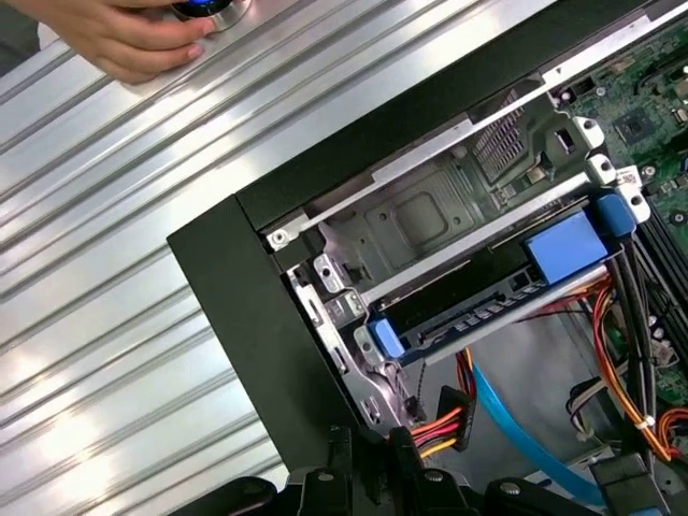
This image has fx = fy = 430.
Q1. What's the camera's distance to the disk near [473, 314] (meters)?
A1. 0.183

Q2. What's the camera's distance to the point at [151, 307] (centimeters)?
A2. 36.4

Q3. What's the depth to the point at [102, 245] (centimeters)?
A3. 36.9

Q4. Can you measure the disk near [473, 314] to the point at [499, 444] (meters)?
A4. 0.197

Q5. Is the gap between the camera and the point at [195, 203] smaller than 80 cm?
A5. yes

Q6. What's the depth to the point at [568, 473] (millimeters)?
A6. 179

